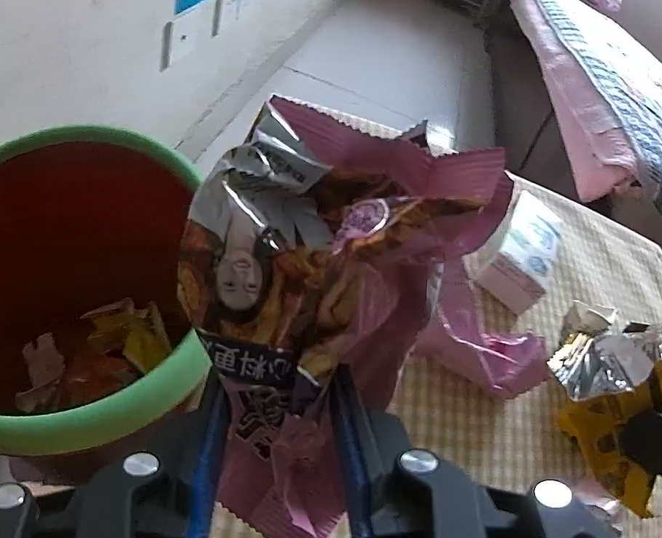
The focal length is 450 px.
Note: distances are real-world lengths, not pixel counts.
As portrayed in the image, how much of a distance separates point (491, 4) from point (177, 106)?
2.08 meters

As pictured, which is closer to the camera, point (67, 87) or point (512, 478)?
point (512, 478)

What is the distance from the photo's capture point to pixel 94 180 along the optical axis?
0.32 m

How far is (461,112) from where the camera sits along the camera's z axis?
1.45 metres

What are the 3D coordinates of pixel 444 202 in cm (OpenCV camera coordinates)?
(2.7, -1.6, 10.4)

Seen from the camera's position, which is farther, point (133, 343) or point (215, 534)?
point (133, 343)

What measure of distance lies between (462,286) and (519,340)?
66 millimetres

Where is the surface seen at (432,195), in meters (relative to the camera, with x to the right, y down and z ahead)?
(0.027, -0.019, 0.115)

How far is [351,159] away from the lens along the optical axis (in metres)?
0.12

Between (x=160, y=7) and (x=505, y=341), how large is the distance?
0.62m

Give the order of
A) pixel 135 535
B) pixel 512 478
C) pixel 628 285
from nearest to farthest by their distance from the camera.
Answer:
pixel 135 535 → pixel 512 478 → pixel 628 285

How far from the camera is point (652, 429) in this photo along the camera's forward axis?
11.5cm

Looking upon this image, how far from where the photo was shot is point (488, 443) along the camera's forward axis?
27.6 cm

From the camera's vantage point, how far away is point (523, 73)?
1236mm

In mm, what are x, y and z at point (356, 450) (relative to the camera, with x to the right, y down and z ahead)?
(6, 36, 86)

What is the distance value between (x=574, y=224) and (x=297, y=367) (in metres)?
0.46

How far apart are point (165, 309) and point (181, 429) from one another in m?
0.35

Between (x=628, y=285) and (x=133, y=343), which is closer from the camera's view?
(x=133, y=343)

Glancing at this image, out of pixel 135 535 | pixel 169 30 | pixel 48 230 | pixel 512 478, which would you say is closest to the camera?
pixel 135 535

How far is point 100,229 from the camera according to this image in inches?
13.65

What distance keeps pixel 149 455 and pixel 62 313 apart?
15.38 inches

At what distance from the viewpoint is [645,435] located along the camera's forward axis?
11.6cm

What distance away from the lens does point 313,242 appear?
0.10m
